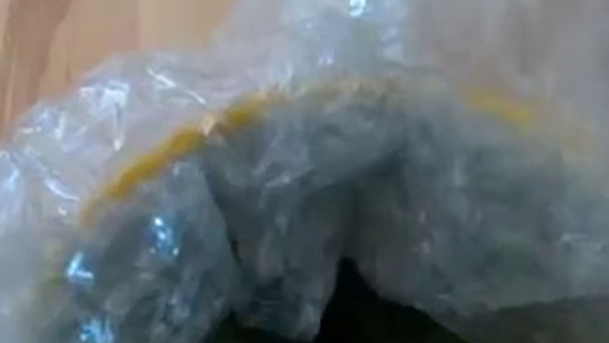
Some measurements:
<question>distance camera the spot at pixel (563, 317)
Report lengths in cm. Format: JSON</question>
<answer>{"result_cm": 8.7}</answer>
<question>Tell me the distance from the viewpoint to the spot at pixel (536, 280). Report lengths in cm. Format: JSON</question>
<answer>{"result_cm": 8.5}</answer>
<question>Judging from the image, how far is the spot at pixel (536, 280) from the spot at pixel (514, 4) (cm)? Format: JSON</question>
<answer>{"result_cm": 11.1}</answer>
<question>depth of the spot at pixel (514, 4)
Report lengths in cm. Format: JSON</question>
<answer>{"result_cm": 17.4}</answer>
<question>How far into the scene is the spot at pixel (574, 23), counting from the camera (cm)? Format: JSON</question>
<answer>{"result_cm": 17.6}</answer>
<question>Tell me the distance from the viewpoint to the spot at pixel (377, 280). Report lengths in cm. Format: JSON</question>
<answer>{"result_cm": 8.5}</answer>
